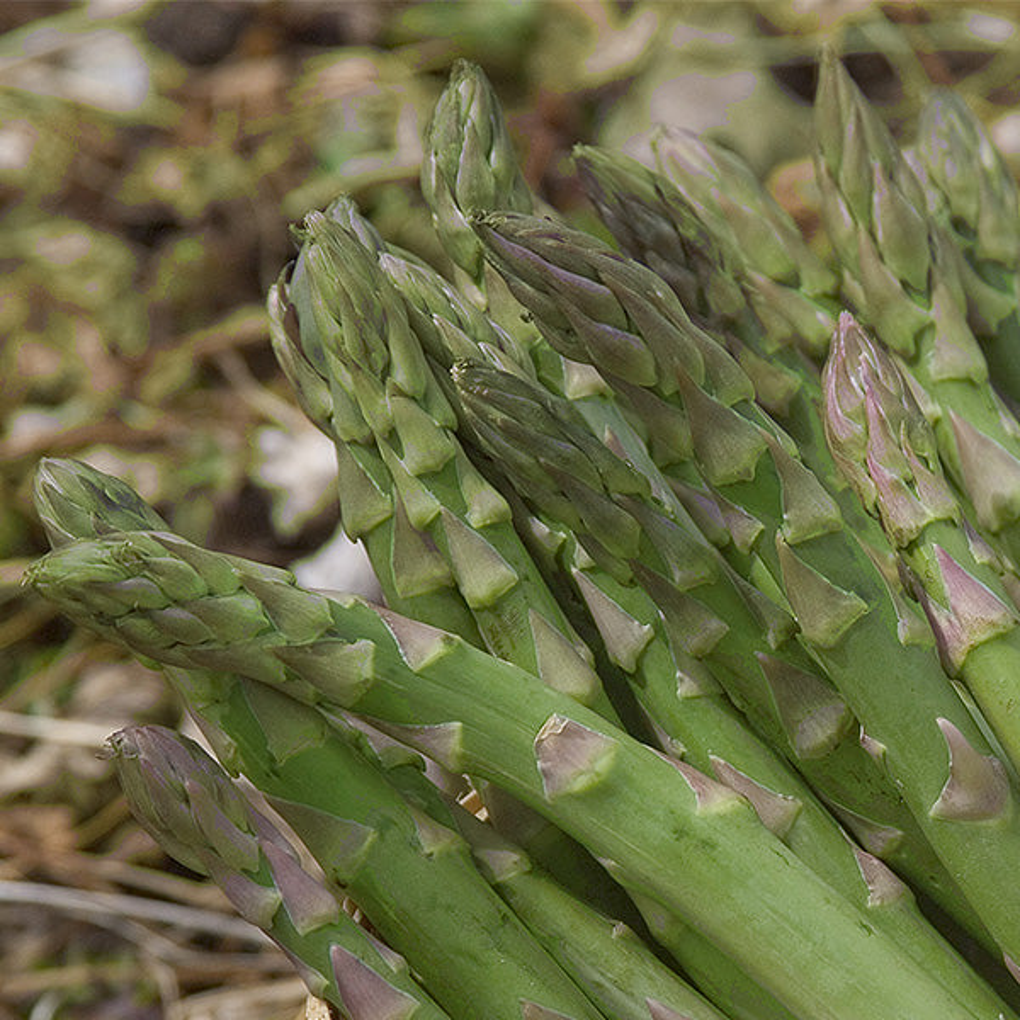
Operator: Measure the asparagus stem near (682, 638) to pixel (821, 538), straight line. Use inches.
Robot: 1.0 inches.
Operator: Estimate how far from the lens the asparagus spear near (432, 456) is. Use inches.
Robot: 11.4 inches.
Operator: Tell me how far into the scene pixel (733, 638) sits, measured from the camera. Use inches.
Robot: 11.0 inches.
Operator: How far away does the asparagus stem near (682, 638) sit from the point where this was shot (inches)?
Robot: 11.0 inches.
